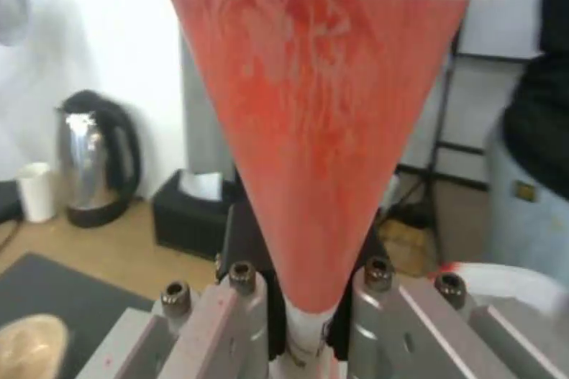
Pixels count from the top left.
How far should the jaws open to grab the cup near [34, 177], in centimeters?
7.6 cm.
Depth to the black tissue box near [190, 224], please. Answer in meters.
0.768 m.
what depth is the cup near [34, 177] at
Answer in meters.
0.836 m.
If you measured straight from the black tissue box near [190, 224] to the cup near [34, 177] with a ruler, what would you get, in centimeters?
40.1 cm.
